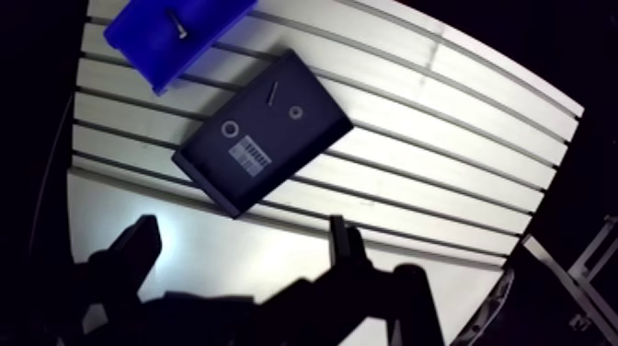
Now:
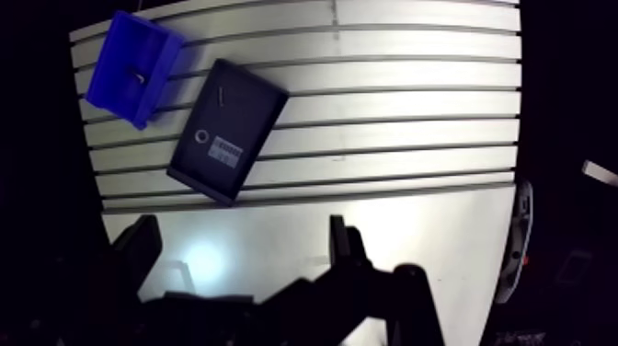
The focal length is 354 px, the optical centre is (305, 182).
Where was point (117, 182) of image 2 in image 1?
[99, 141]
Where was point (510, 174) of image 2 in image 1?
[502, 260]
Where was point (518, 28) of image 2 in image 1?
[569, 138]
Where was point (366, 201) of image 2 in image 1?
[373, 251]
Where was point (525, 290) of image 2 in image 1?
hidden
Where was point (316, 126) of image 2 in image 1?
[359, 163]
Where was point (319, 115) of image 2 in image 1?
[368, 154]
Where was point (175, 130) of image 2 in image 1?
[196, 108]
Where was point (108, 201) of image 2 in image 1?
[80, 158]
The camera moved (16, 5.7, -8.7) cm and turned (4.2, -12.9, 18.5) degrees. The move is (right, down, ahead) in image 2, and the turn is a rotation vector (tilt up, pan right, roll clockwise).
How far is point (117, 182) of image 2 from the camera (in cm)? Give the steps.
Match in image 1: (99, 141)
Lens distortion: too large to triangulate
Depth ≈ 59.4 cm
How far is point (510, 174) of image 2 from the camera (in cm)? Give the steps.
Match in image 1: (502, 260)
Lens distortion: too large to triangulate
Depth ≈ 58.2 cm
